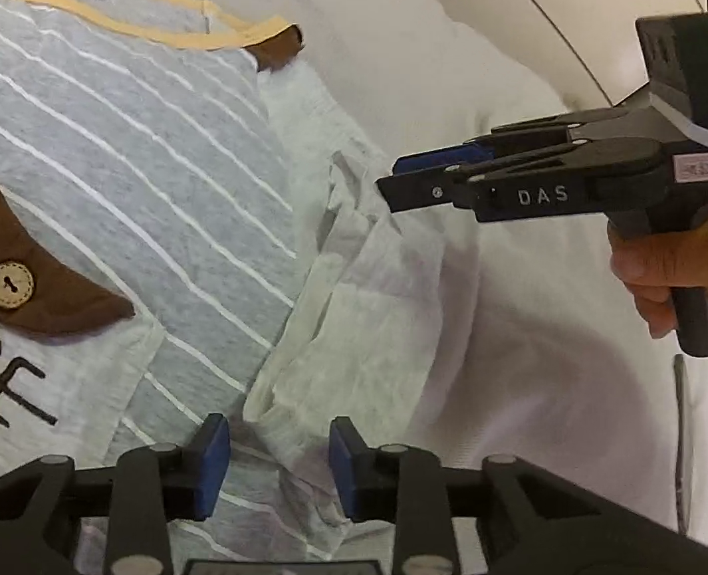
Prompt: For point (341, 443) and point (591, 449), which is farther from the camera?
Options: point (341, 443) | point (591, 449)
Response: point (591, 449)

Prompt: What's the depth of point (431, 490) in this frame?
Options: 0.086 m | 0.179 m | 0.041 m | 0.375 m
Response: 0.086 m

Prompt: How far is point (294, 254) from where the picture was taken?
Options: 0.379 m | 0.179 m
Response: 0.179 m

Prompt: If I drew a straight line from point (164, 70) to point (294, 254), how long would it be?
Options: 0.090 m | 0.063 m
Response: 0.090 m

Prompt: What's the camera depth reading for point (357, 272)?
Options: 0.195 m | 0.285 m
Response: 0.195 m

